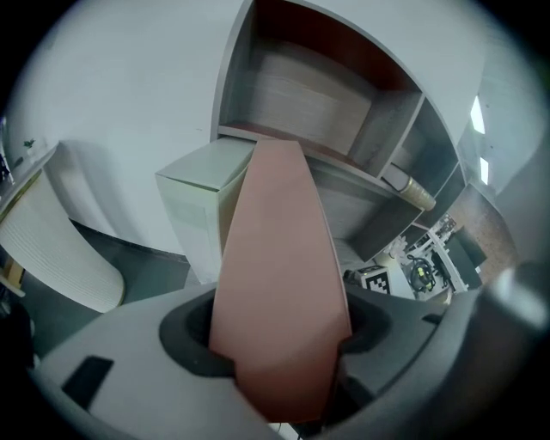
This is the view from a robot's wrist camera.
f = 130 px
- Looking at this photo, what's the depth of the green box?
- 0.079 metres
- Can you measure point <293, 109> to point <250, 140>?
- 0.149 metres
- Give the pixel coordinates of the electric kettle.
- not in view
